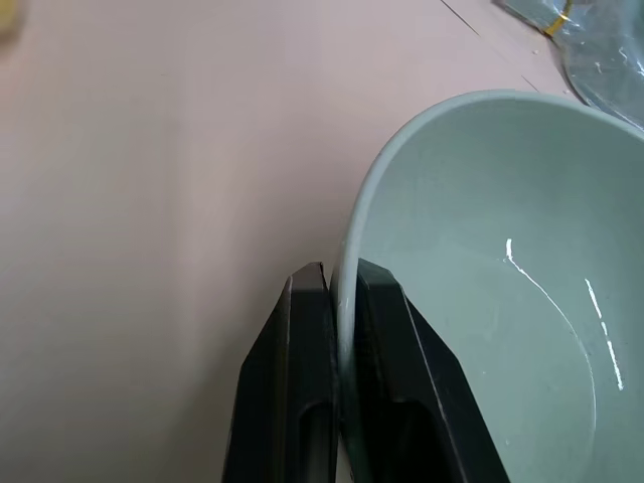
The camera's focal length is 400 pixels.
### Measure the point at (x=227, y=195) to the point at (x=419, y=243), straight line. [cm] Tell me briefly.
6.6 centimetres

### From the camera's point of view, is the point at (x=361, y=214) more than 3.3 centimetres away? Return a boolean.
True

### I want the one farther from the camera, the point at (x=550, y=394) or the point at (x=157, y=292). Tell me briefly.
The point at (x=550, y=394), I'd say.

